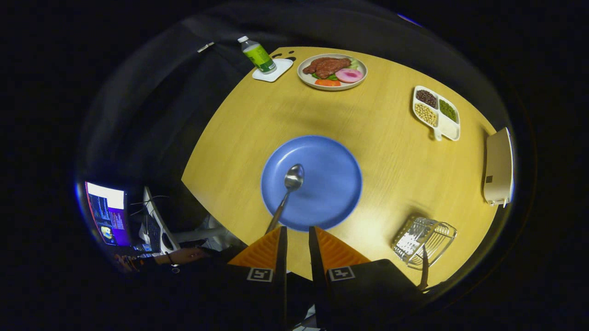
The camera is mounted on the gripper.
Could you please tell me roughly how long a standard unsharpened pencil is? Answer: A standard unsharpened pencil is about 19 centimetres long.
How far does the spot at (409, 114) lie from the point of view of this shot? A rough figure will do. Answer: Approximately 275 mm
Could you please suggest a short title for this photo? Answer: Tabletop with dishes and food
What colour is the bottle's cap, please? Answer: White
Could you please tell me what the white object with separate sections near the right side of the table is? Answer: It is a divided tray holding different small foods in its compartments.
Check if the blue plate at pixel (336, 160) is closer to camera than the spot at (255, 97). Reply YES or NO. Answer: YES
